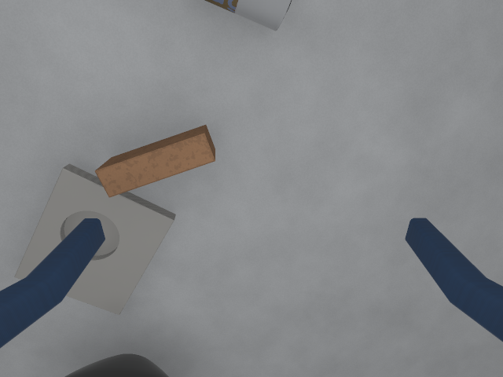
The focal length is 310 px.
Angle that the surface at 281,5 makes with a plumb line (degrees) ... 68
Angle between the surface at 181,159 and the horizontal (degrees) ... 0
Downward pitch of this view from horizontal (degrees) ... 69
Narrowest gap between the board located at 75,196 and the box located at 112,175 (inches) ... 0.2
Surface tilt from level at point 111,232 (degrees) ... 0
